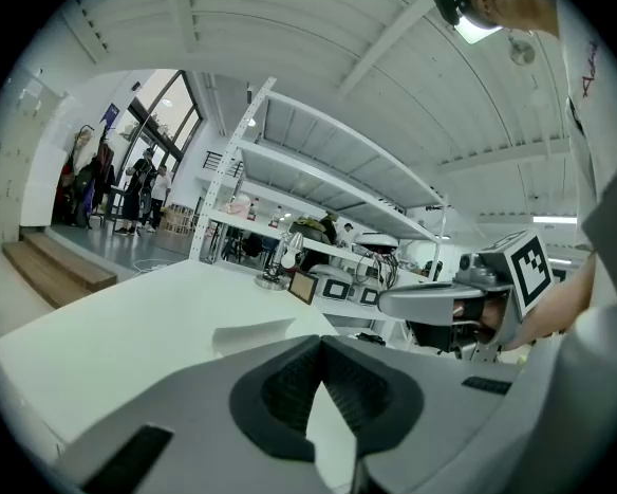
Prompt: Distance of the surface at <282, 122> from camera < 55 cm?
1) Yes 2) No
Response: 2) No

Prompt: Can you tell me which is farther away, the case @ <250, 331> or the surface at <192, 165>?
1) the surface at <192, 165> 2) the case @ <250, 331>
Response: 1) the surface at <192, 165>

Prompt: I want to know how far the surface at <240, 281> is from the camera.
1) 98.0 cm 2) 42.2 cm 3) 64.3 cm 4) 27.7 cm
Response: 3) 64.3 cm

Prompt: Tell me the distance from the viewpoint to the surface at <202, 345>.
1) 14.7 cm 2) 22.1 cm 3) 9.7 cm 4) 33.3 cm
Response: 2) 22.1 cm

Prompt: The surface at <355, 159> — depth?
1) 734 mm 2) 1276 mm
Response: 2) 1276 mm

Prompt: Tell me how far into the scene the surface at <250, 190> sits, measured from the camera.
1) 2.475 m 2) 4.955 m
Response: 2) 4.955 m

